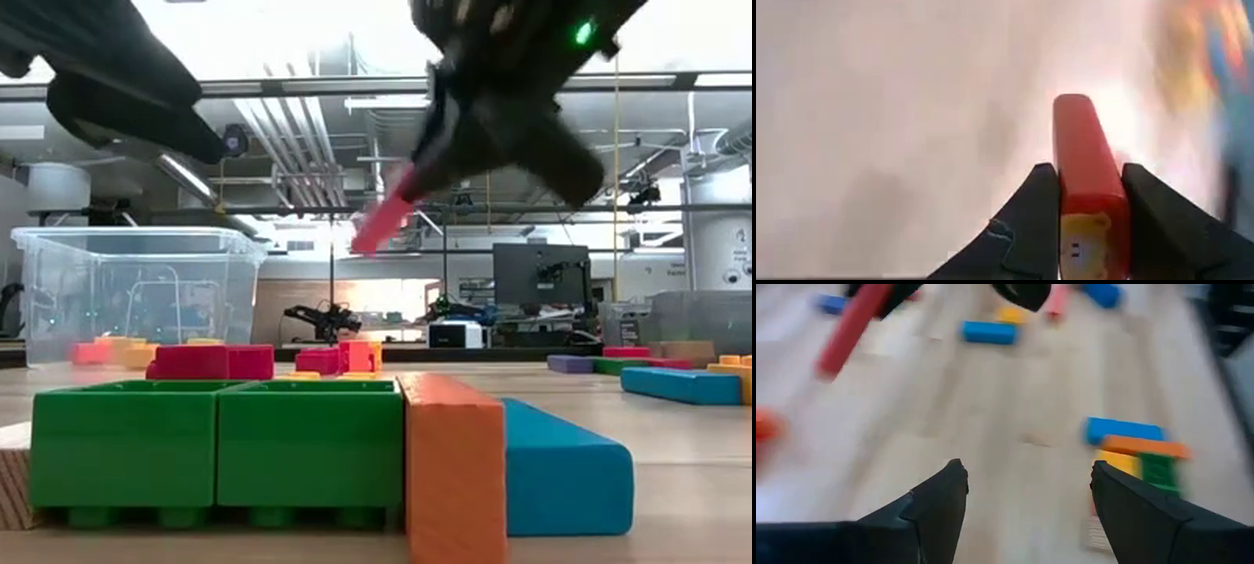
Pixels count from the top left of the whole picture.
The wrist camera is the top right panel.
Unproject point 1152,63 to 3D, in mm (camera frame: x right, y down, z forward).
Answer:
(142, -74, 409)

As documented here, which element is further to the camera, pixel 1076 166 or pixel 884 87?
pixel 884 87

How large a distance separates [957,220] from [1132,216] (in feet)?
0.561

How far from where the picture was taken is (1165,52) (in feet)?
1.412

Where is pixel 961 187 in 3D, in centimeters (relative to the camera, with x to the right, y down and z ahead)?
(-2.3, 2.6, 24.9)

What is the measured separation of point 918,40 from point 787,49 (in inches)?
2.50

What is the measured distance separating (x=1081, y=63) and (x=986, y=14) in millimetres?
96

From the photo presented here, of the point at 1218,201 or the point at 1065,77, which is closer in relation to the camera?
the point at 1065,77

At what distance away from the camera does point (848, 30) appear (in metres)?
0.208

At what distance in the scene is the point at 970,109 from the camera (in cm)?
25.6

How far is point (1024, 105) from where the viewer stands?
0.286 meters

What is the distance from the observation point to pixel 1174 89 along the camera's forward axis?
1.445 feet

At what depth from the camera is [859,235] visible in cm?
21.0

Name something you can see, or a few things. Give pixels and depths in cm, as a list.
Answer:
- red bar (1084, 190): 8.7 cm

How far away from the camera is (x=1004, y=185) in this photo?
271 millimetres

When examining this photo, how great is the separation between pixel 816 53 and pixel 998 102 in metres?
0.107

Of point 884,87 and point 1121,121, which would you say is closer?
point 884,87

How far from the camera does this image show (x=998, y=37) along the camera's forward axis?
0.273 meters
